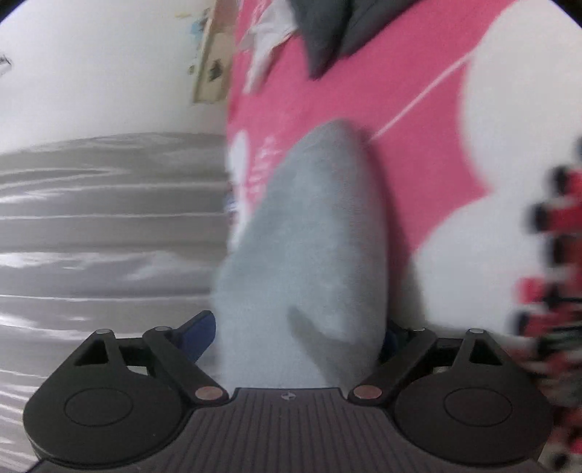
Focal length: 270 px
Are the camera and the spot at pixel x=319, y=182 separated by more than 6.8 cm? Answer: yes
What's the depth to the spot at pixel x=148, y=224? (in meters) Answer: It's roughly 1.139 m from the lens.
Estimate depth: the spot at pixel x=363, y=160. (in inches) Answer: It's about 5.0 in away.
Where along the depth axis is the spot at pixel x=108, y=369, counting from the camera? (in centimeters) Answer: Roughly 5.5 cm from the viewpoint.
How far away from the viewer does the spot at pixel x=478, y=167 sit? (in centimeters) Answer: I'd estimate 8.5 cm.
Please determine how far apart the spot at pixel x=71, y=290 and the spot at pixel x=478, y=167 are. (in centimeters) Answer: Straight line: 144.4 cm.
